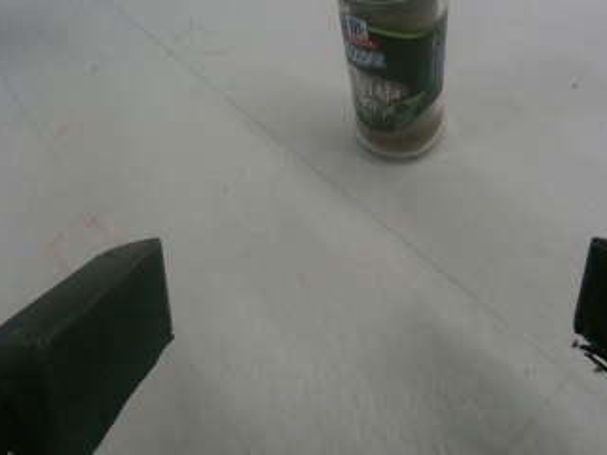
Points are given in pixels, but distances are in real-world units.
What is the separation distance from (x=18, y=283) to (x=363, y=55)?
18.1 centimetres

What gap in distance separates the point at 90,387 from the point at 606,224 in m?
0.17

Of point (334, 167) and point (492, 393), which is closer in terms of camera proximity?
point (492, 393)

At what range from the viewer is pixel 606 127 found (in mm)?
170

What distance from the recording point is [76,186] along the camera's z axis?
0.726 ft

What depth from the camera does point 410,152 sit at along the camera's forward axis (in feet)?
0.59

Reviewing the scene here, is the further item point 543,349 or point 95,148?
point 95,148

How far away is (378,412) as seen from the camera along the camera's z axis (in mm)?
134

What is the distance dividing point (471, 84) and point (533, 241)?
0.09 metres

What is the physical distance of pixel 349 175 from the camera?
0.611ft

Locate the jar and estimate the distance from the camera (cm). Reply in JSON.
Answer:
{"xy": [393, 80], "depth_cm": 14.8}

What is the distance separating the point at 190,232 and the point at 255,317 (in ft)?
0.18

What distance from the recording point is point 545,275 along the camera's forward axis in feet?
0.47

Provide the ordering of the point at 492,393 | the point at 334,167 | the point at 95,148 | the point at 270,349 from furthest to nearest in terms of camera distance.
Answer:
the point at 95,148, the point at 334,167, the point at 270,349, the point at 492,393

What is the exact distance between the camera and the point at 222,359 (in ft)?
0.51

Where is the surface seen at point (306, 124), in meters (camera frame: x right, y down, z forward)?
(0.002, -0.052, 0.209)

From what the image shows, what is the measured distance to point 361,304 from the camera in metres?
0.15

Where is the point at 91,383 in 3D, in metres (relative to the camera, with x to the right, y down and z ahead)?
(-0.033, 0.024, 0.066)
